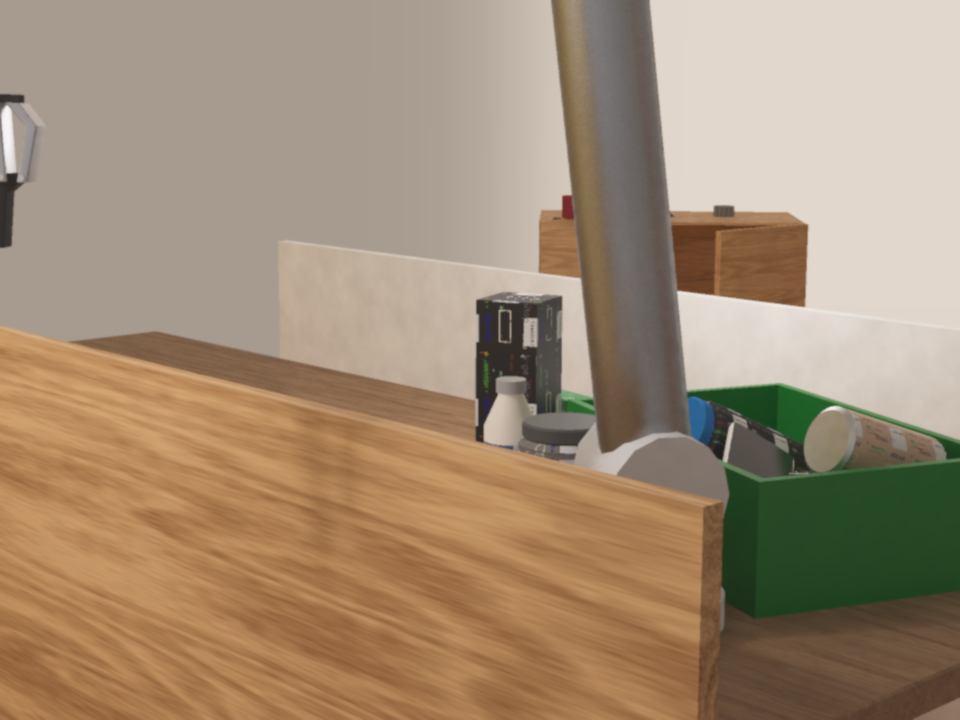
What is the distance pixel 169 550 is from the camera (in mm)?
1535

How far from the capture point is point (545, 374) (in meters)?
1.801

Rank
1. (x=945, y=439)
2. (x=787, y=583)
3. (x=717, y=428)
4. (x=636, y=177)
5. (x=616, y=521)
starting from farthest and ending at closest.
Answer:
(x=717, y=428) → (x=945, y=439) → (x=787, y=583) → (x=636, y=177) → (x=616, y=521)

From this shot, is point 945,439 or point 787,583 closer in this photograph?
point 787,583

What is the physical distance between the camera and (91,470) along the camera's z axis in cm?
162.6

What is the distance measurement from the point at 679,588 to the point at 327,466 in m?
0.371

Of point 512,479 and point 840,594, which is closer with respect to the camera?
point 512,479

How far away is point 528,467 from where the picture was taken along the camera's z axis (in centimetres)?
116.7

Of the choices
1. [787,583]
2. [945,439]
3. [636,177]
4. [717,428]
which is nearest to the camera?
[636,177]

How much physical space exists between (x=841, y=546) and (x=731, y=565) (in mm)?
96

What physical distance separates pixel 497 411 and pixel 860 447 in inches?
14.59

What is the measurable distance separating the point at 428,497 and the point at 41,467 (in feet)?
1.996

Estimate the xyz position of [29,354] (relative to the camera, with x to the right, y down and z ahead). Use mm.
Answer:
(-457, -6, 1693)

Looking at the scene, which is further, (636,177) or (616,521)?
(636,177)

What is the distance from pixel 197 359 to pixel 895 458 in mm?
1437

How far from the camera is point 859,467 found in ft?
4.871

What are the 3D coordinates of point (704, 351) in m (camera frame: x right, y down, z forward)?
(0.322, -0.012, 2.392)

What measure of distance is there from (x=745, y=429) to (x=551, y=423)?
0.267 m

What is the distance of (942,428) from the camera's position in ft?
6.946

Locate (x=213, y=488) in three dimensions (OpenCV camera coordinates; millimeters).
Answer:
(-234, 113, 1469)

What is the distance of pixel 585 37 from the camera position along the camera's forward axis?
4.183ft

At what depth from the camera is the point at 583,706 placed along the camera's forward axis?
1.153 m

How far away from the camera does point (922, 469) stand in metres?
1.461
